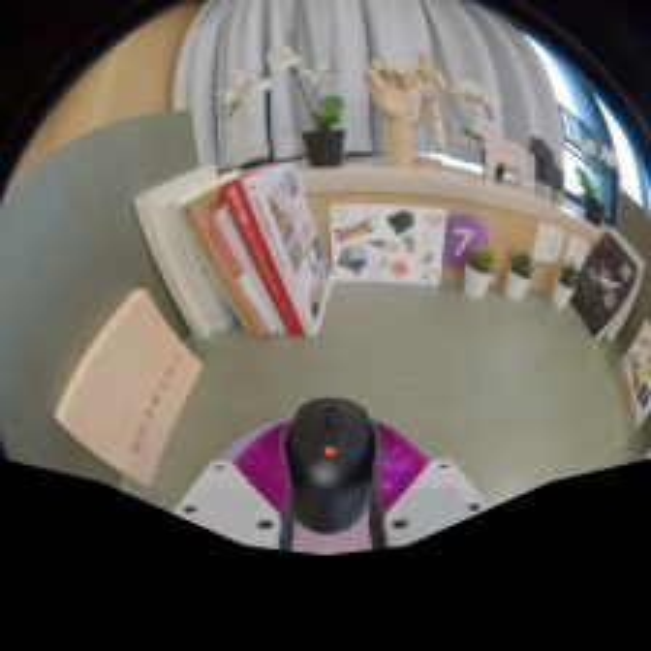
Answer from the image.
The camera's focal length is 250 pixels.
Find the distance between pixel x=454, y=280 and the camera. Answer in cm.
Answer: 47.5 cm
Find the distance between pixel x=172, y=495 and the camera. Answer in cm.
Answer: 20.6 cm
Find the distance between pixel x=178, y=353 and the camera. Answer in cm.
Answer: 32.2 cm
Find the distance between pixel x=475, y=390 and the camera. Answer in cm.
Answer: 28.9 cm
